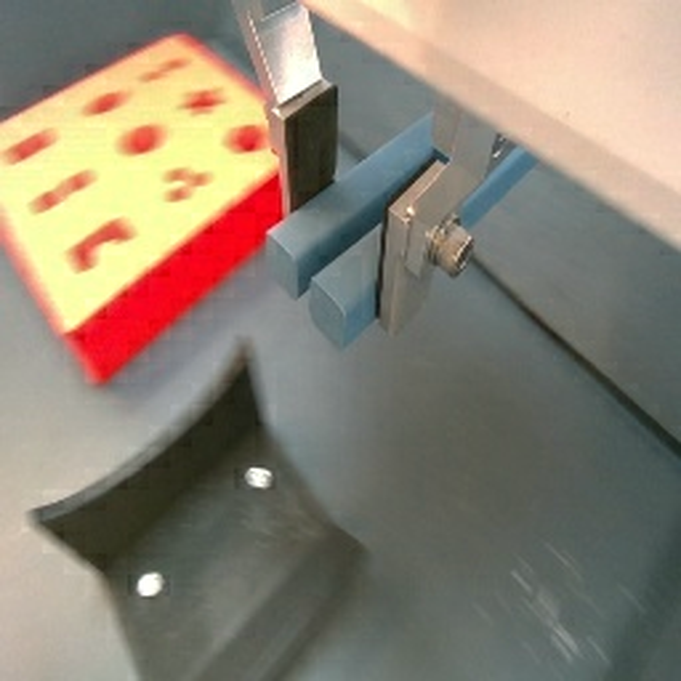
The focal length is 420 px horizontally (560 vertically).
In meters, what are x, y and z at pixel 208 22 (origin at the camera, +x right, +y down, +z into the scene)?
(-0.166, -0.319, 0.549)

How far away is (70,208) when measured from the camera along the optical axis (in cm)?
32.7

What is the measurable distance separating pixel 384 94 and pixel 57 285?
31.5 cm

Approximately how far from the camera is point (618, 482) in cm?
27.2

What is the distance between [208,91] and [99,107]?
0.104m

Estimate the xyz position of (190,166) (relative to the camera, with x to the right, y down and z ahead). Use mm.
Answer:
(-121, -111, 351)

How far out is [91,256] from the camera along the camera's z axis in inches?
12.30

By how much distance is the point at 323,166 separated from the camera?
0.142 m

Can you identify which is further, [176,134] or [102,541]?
[176,134]

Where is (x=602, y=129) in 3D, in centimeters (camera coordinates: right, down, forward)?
(3.9, -2.3, 5.9)

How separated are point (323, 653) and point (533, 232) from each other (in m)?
0.274

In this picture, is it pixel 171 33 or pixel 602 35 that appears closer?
pixel 602 35

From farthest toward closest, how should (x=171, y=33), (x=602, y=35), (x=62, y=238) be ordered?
1. (x=171, y=33)
2. (x=62, y=238)
3. (x=602, y=35)

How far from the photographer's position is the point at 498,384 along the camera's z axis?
1.009 feet

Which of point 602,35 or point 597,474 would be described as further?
point 597,474

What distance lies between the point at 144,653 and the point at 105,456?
0.107 metres

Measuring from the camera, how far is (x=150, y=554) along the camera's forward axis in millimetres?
247

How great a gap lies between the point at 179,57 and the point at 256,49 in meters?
0.385

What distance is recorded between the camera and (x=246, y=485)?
26.6 cm

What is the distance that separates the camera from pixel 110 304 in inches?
11.28

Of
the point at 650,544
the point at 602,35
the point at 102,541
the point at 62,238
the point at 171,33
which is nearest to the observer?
the point at 602,35

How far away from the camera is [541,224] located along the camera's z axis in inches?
12.81

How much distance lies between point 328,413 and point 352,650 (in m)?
0.114
